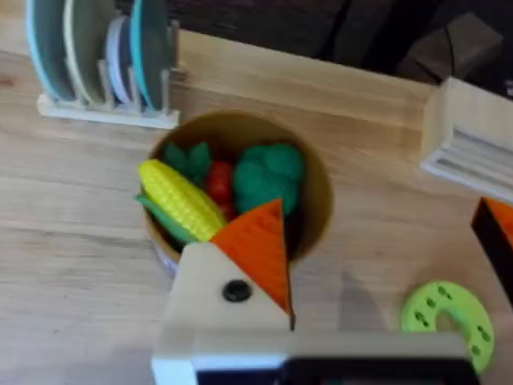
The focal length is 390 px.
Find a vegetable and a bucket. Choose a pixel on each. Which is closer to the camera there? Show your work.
Vegetable: at (176, 200), depth ≈ 24.8 cm
Bucket: at (236, 183), depth ≈ 29.8 cm
Comparison: 24.8 < 29.8
Closer: vegetable
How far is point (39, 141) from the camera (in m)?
0.362
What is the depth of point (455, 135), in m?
0.448
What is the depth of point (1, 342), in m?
0.287
